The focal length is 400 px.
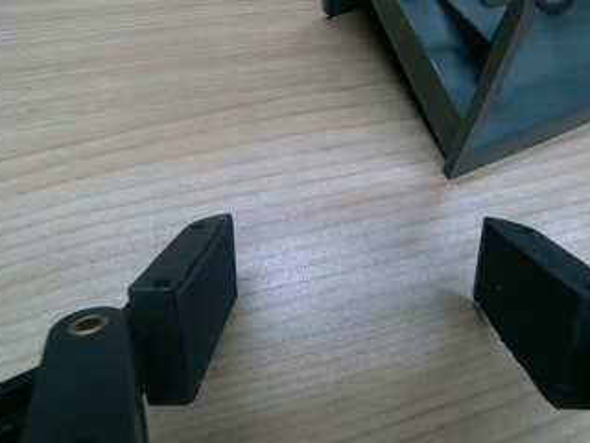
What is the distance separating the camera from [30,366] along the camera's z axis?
4.03 inches

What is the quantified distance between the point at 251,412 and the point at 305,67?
12.0 centimetres

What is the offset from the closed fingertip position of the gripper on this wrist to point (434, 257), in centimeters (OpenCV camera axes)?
(2.4, 0.3, 0.1)

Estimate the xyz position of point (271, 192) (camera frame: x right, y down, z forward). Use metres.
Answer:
(-0.007, -0.009, 0.125)

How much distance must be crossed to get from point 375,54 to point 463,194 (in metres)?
0.070

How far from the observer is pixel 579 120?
13.1 centimetres

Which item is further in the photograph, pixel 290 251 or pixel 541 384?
pixel 290 251

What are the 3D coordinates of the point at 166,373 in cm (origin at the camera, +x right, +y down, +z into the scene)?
(-2.1, 2.6, 6.9)

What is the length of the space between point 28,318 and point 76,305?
0.038 feet

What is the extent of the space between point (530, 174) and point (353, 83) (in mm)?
70

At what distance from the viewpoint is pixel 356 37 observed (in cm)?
16.2

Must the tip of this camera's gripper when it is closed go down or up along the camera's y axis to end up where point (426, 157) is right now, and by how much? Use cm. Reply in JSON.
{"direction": "up", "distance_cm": 2.9}

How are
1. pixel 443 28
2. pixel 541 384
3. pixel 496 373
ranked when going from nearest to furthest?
pixel 541 384, pixel 496 373, pixel 443 28

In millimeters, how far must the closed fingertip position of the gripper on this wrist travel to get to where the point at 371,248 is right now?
6

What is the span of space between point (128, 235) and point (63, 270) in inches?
0.74

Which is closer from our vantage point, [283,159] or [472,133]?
[472,133]

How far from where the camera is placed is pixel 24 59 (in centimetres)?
15.7

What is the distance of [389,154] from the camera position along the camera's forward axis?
13.2 centimetres

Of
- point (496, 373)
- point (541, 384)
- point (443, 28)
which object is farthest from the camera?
point (443, 28)

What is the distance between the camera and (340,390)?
0.097 metres

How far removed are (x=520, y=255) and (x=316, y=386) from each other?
56 mm

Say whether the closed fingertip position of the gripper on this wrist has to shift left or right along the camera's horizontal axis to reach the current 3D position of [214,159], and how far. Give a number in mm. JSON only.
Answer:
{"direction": "left", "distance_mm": 42}

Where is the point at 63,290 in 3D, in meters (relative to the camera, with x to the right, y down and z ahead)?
(-0.062, 0.019, 0.111)

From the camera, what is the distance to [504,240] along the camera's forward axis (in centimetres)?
8.0

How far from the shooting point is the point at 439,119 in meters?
0.124

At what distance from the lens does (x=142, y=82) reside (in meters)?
0.151

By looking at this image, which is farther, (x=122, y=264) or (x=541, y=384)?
(x=122, y=264)
